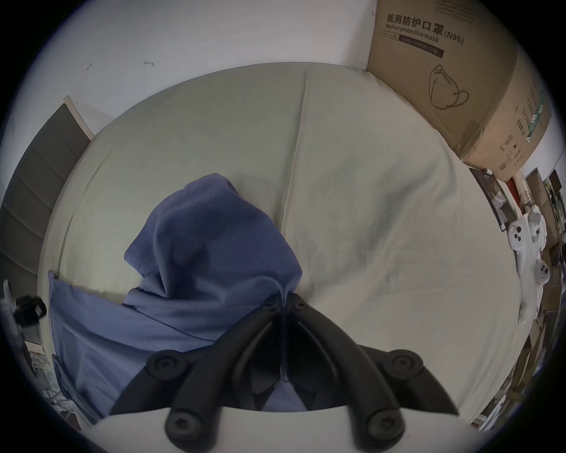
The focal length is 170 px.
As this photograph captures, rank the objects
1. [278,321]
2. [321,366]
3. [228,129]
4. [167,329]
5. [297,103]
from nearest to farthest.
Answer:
1. [321,366]
2. [278,321]
3. [167,329]
4. [228,129]
5. [297,103]

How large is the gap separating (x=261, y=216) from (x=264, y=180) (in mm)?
49

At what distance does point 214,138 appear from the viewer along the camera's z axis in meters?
0.21

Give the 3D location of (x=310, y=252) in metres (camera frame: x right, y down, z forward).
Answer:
(0.024, 0.022, 0.141)

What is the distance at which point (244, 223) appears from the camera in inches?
5.75

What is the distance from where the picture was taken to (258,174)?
17.8cm

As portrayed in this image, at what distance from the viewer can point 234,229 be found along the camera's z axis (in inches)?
5.72

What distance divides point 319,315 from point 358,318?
2.60 inches

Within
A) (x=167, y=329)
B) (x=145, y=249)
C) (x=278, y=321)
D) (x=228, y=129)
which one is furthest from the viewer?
(x=228, y=129)

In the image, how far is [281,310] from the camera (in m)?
0.09

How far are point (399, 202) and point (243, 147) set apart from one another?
0.671 ft

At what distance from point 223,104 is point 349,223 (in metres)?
0.33

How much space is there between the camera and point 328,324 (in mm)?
70

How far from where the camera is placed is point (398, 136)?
218 mm

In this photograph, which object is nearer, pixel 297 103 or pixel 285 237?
pixel 285 237

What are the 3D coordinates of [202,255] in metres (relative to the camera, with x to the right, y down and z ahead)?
(-0.073, 0.026, 0.141)

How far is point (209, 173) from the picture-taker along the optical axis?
0.602 feet

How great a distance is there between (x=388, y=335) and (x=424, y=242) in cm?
10.7

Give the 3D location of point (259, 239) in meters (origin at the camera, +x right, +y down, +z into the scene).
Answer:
(-0.020, 0.011, 0.144)

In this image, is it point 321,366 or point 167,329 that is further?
point 167,329

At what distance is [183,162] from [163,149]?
79mm

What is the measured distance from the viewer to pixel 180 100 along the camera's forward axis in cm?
32.0
